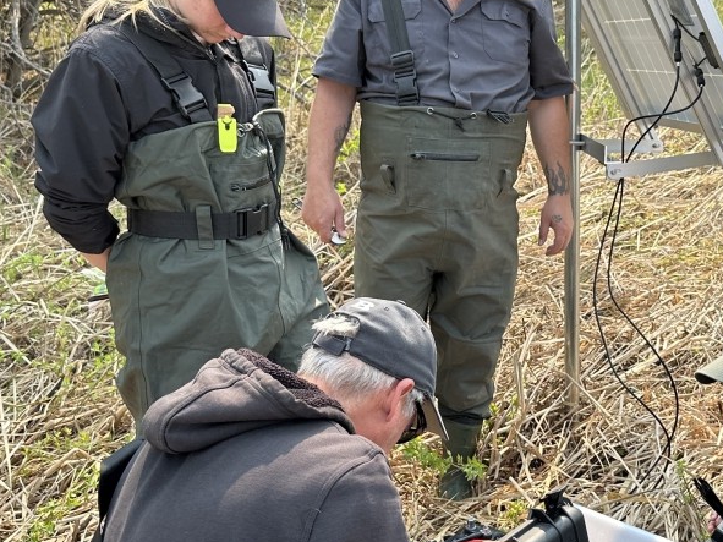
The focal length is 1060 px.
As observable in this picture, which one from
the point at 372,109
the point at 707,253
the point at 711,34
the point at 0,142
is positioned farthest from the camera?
the point at 0,142

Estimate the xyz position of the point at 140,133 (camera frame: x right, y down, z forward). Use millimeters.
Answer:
(-574, -357, 2922)

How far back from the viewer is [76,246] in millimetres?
3153

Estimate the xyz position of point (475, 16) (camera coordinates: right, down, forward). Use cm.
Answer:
(37, -81, 343)

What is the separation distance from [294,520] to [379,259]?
1873 millimetres

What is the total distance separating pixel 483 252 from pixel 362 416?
5.35 ft

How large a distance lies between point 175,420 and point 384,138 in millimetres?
1789

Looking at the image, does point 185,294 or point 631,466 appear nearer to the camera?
point 185,294

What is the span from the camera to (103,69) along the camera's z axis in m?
2.83

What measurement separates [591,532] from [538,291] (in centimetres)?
234

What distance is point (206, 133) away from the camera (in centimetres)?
292

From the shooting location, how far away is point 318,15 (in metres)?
8.42

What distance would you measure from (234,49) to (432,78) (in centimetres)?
65

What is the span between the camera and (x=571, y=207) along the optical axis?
3.61 metres

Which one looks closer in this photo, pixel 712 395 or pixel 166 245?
pixel 166 245

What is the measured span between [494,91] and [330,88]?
529 mm

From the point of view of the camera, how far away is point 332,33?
3491 millimetres

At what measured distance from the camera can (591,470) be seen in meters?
3.78

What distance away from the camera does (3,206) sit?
634 cm

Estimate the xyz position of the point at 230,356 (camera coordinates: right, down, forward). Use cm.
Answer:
(-23, 16, 196)

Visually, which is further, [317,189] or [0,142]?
[0,142]

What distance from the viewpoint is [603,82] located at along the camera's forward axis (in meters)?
7.70

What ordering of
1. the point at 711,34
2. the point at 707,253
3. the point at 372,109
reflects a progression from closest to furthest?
the point at 711,34
the point at 372,109
the point at 707,253
